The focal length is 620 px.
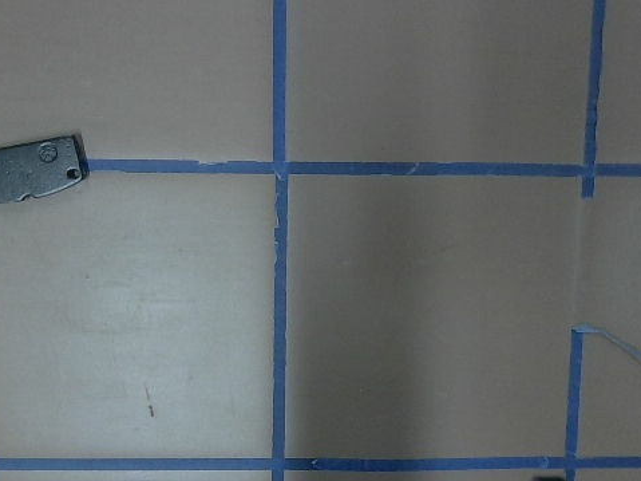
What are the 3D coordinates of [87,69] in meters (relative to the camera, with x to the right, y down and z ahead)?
(-0.176, -0.129, 0.467)

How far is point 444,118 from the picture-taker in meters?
0.490

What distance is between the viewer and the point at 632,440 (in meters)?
0.518

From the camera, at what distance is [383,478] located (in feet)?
1.652

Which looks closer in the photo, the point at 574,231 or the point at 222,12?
the point at 222,12

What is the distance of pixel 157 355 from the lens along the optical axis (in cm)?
48.4

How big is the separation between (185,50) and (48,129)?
0.394ft

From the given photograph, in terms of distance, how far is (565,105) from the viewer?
1.627ft

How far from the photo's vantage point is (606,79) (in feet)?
1.631

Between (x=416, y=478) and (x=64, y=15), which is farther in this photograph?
(x=416, y=478)

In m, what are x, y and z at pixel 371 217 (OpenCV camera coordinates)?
(0.040, -0.018, 0.490)

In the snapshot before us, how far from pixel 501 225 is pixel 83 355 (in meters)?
0.346

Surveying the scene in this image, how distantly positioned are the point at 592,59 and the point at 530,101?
0.056 metres

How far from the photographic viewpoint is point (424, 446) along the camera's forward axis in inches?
19.89

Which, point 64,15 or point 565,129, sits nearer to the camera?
point 64,15

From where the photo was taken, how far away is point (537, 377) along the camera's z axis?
1.667ft

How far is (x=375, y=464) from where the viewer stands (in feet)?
1.648

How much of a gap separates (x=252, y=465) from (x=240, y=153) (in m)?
0.250

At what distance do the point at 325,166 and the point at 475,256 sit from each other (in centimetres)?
13.8

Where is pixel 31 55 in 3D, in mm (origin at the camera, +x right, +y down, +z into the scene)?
(-218, -139, 463)

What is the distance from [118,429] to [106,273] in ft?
0.413
